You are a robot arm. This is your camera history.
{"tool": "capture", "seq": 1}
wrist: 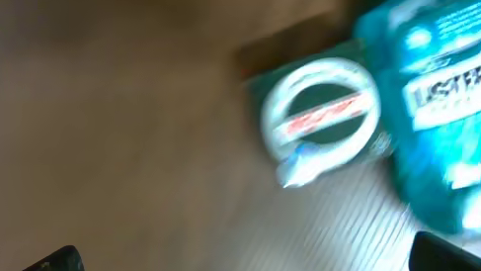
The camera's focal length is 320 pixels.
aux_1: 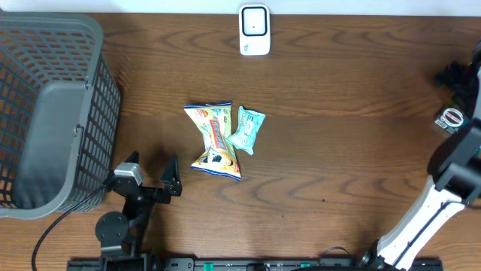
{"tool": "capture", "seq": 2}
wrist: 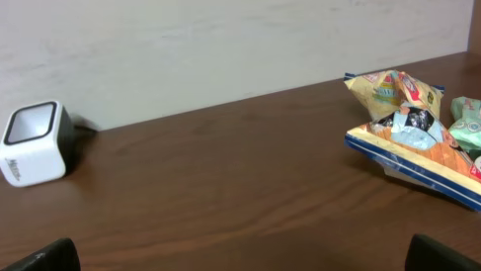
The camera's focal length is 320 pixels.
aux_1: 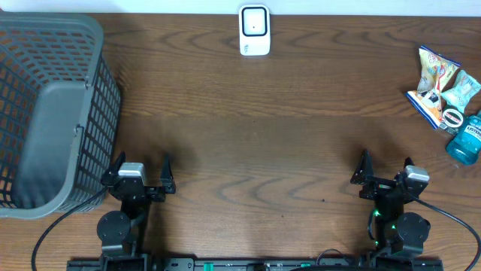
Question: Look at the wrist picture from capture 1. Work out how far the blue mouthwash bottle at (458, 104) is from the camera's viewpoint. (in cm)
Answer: The scene depth at the blue mouthwash bottle at (458, 104) is 16.6 centimeters.

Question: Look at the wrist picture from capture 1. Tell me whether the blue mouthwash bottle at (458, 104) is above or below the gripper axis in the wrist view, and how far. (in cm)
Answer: In the gripper frame, the vertical correction needed to align with the blue mouthwash bottle at (458, 104) is 2.4 centimeters up.

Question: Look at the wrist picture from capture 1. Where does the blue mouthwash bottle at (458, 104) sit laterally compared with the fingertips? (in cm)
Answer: I need to move sideways to line up with the blue mouthwash bottle at (458, 104), and the move is 11.5 centimeters to the right.

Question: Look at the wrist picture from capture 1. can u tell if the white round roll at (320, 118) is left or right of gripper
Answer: Relative to my fingers, the white round roll at (320, 118) is on my right.

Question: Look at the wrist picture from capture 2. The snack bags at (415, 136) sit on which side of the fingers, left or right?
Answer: To line up with the snack bags at (415, 136), the gripper must shift right.

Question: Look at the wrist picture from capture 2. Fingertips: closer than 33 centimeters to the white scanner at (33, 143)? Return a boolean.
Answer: false

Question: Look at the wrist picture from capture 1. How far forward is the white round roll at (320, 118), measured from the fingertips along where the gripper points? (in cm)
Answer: The approach-axis offset between the TCP and the white round roll at (320, 118) is 10.4 centimeters.

